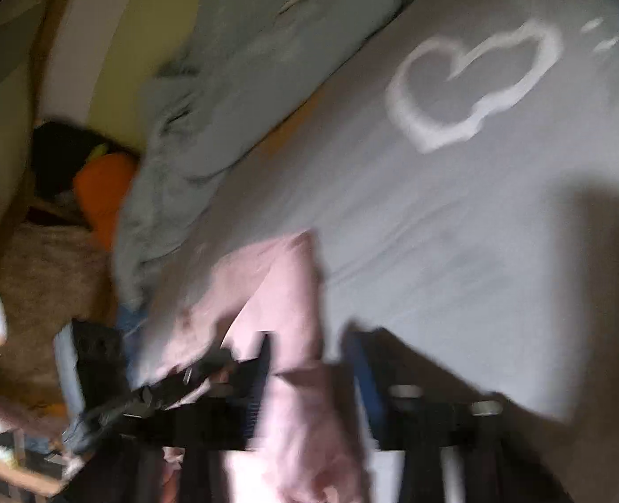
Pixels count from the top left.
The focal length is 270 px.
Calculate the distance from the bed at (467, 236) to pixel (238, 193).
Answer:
333 mm
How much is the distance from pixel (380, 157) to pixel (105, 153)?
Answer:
1186 mm
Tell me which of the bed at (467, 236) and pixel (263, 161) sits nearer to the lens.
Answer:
the bed at (467, 236)
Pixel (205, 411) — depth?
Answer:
74 mm
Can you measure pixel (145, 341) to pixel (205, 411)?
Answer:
800 mm
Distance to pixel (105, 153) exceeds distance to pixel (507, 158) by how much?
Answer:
760 mm
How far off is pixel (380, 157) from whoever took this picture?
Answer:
161 mm
